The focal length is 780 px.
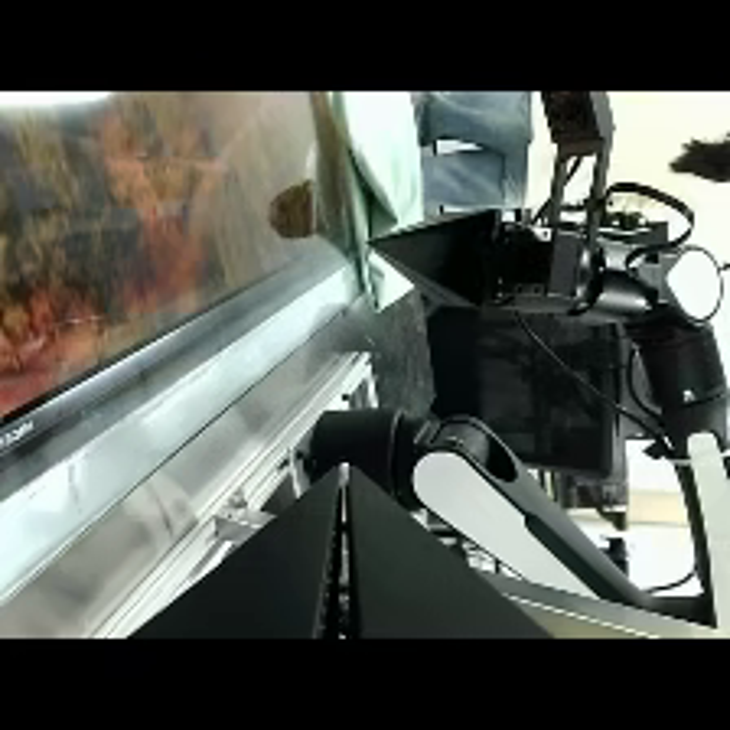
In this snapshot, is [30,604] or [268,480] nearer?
[30,604]

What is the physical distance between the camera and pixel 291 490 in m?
0.63

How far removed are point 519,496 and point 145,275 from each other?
34.4 centimetres

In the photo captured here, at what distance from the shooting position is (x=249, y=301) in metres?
0.61

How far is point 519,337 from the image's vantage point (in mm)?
1673

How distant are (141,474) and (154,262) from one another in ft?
0.43

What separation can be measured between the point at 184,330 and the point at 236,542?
0.470ft

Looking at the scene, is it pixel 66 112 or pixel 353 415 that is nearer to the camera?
pixel 66 112

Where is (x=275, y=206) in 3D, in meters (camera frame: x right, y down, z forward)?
(-0.055, -0.144, 0.662)

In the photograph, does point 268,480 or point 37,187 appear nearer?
point 37,187

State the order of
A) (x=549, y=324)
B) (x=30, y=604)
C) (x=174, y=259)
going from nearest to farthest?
(x=30, y=604)
(x=174, y=259)
(x=549, y=324)

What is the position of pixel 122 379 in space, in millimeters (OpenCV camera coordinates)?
(-124, 1, 446)

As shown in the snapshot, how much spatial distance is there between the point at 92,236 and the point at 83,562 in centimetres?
17.5

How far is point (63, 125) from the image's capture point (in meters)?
0.41

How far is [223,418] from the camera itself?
55.8 centimetres

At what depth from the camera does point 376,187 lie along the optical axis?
831mm

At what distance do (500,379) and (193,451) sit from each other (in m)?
1.26

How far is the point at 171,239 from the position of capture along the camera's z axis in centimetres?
50.5

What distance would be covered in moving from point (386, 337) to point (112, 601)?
0.59m

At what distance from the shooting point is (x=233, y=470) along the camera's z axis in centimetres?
55.8

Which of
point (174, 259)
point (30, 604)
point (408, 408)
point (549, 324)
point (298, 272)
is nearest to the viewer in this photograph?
point (30, 604)

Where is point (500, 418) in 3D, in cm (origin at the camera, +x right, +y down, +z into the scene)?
(34.6, 9.0, 169.2)

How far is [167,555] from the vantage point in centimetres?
47.2
